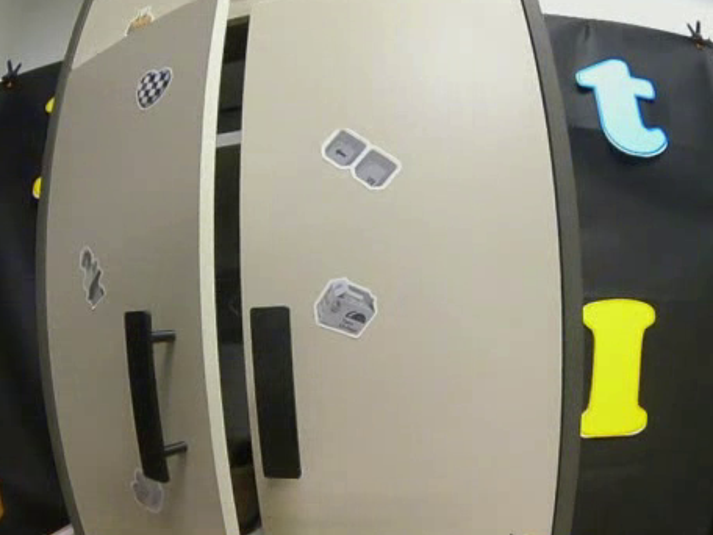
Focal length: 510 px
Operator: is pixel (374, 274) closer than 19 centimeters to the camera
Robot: No
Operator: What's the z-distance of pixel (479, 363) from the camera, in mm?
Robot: It's about 380 millimeters away.
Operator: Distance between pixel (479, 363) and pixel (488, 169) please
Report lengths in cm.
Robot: About 17.9 centimeters apart.
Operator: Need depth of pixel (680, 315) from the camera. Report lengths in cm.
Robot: Around 93.7 centimeters.
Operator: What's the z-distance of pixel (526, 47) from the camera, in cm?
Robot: Maybe 40.4 centimeters.
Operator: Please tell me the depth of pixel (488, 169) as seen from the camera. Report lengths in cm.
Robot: 39.5 centimeters, roughly.
